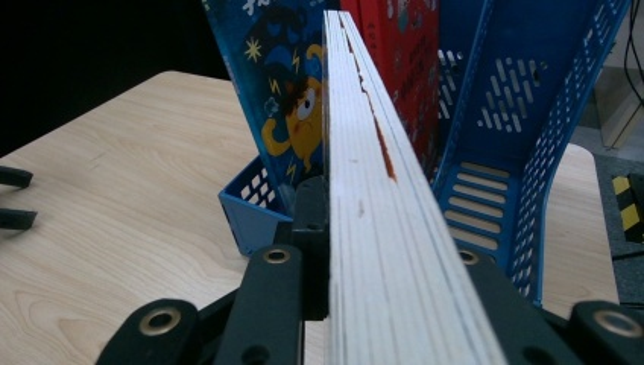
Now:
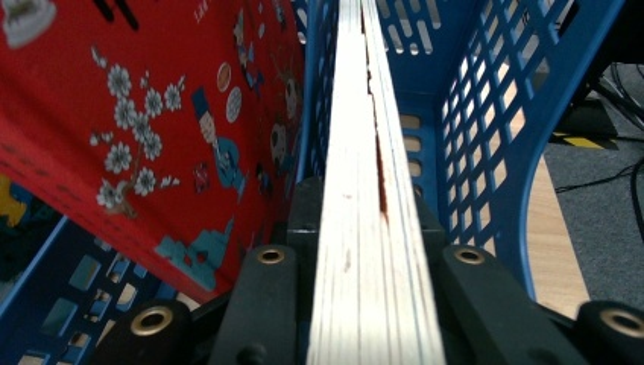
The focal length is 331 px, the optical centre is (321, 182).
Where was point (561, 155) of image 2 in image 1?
out of view
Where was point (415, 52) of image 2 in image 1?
[509, 130]
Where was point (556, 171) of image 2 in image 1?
out of view
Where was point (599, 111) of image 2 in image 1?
out of view
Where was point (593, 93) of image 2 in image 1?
out of view
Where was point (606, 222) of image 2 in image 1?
out of view
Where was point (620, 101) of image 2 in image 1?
out of view
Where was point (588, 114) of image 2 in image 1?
out of view
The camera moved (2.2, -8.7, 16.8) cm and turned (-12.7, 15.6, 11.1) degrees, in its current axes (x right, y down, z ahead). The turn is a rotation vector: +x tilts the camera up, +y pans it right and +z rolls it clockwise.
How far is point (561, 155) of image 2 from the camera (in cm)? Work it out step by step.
In image 1: out of view, so can't triangulate
Depth by eye ≈ 104.5 cm
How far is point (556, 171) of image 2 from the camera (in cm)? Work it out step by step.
In image 1: out of view, so can't triangulate
Depth by eye ≈ 101.1 cm
